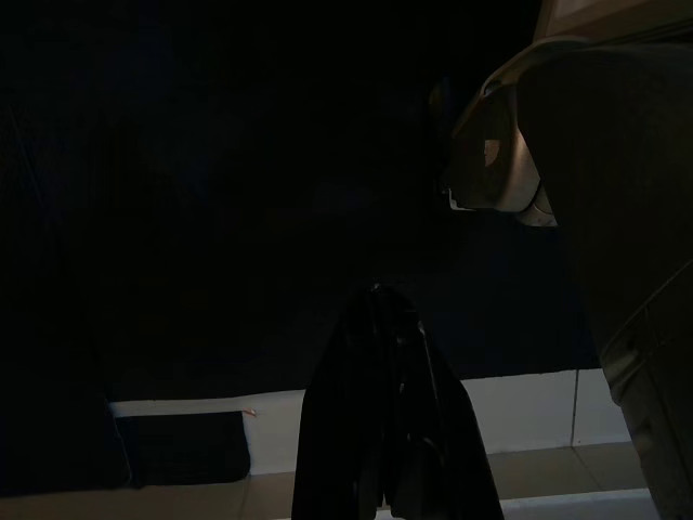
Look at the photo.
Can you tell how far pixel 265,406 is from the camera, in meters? 0.568
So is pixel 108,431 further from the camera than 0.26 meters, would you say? Yes
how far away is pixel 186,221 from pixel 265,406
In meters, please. 0.255
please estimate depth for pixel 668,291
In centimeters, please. 12.2
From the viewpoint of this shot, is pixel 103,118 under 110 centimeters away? Yes
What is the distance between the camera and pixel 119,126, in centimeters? 47.2
